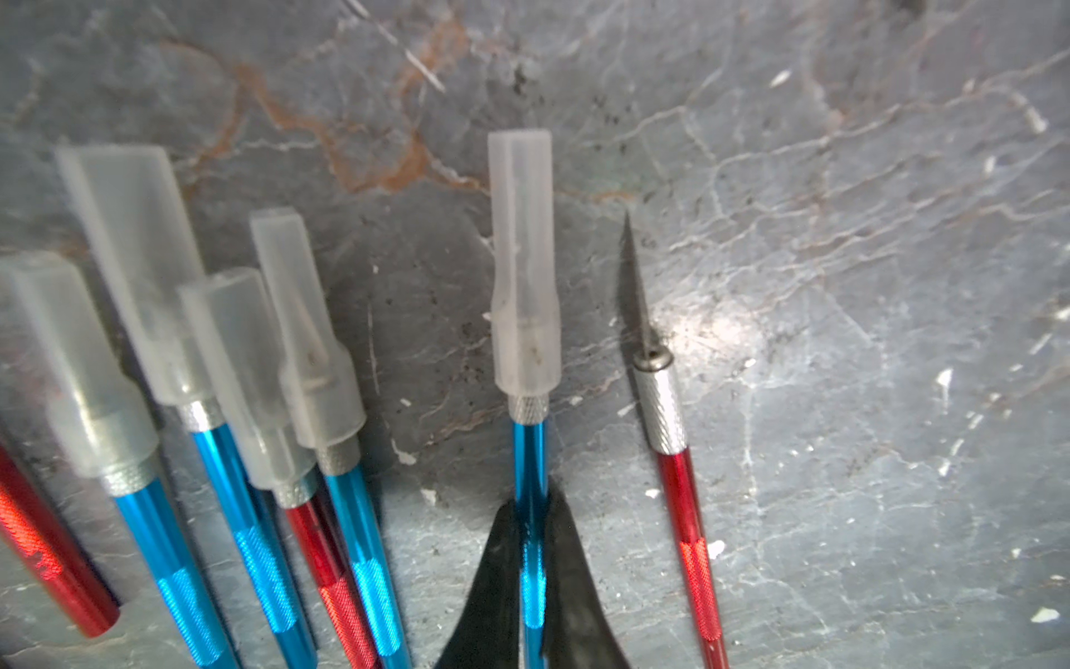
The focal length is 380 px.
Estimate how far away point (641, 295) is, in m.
0.071
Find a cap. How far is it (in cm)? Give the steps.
Pixel: (332, 402)
Opposite edges: (269, 209), (336, 443)
Size in the image = √((336 - 269)² + (443 - 209)²) = 243 px
Physical size ≈ 4.2 cm
Distance from the camera = focal length × physical size / size in the image = 380 × 4.2 / 243 = 6.6 cm
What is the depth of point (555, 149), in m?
0.061
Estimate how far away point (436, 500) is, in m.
0.093
